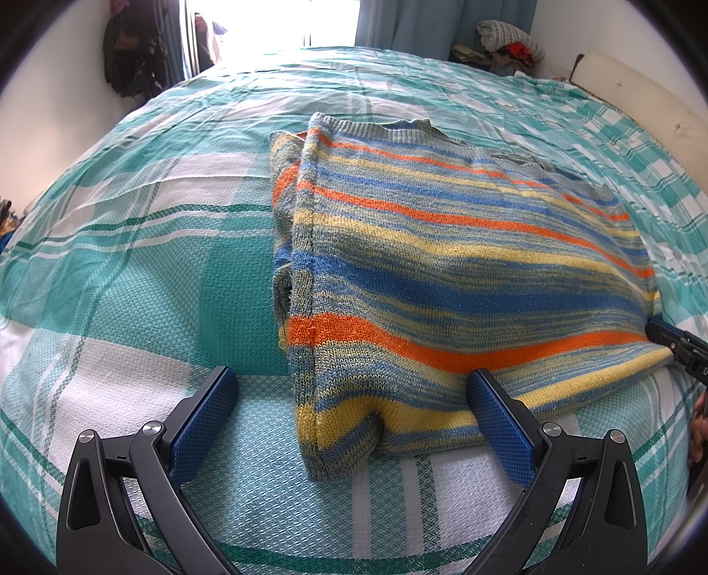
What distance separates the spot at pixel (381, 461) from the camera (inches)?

Roughly 3 in from the viewpoint.

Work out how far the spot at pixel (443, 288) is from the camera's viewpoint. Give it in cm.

Approximately 11 cm.

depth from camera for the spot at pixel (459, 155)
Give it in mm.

The spot at pixel (459, 155) sits about 210 mm away.

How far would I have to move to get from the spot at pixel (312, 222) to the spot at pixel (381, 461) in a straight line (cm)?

~10 cm

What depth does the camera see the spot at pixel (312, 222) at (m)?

About 0.11 m.

